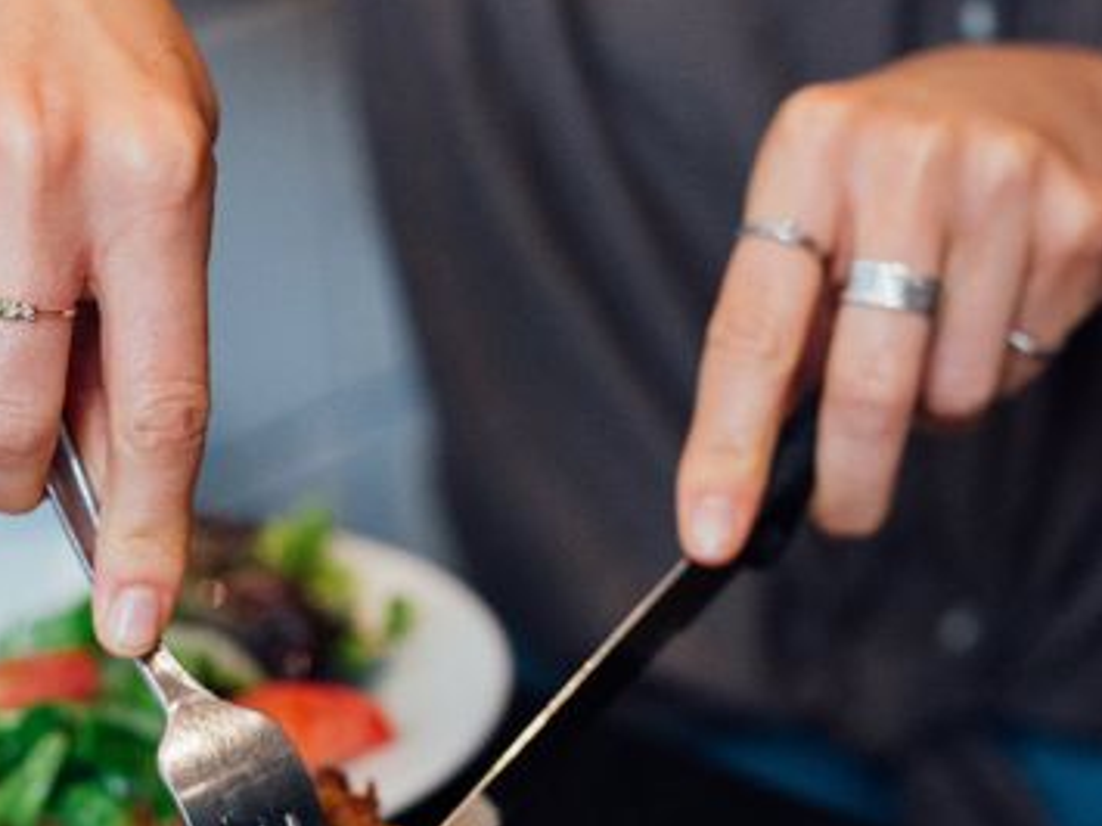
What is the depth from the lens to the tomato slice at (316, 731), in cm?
72.7
